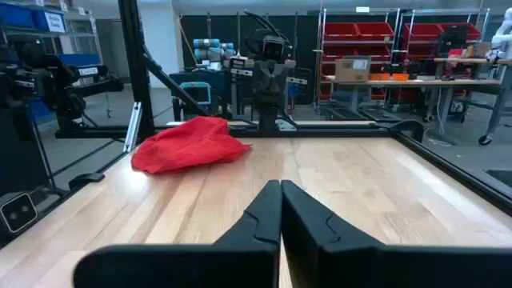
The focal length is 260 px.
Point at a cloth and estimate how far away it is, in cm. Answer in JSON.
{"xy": [194, 144], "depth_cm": 57.8}
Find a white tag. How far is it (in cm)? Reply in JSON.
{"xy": [360, 64], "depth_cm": 262.8}
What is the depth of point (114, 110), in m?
3.457
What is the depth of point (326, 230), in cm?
6.5
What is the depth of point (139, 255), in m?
0.035
